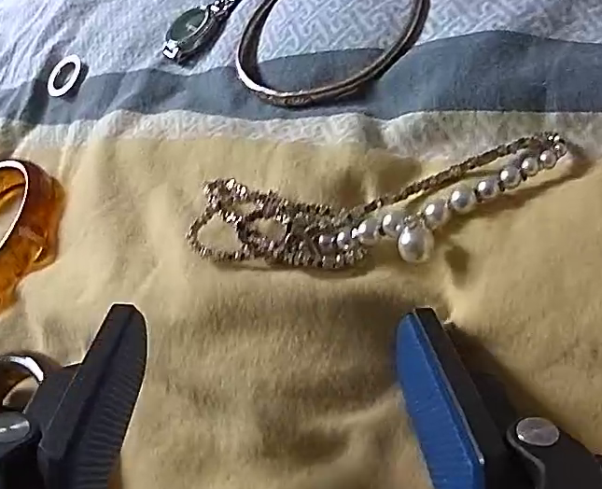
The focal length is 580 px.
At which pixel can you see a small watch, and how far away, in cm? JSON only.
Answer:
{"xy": [215, 13], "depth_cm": 21.7}

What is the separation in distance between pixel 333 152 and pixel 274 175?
1.7 cm

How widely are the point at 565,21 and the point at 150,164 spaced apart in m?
0.136

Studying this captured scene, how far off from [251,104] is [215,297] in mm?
70

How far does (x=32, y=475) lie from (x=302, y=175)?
0.338 ft

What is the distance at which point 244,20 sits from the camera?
0.670ft

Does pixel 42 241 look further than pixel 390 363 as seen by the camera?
Yes

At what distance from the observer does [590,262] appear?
0.105 m

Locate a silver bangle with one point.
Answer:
[332, 27]

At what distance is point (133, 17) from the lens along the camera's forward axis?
9.93 inches

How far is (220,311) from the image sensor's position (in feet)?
0.451

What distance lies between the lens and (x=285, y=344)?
126mm

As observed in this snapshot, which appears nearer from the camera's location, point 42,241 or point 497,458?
point 497,458

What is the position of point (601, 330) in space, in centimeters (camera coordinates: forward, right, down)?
(9.8, 5.7, 1.8)

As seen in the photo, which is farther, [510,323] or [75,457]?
[510,323]

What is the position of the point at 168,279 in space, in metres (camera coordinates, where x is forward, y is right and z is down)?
(0.152, -0.035, 0.010)

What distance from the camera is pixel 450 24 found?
0.151 m

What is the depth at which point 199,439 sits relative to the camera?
126 millimetres

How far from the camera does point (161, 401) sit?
135 millimetres
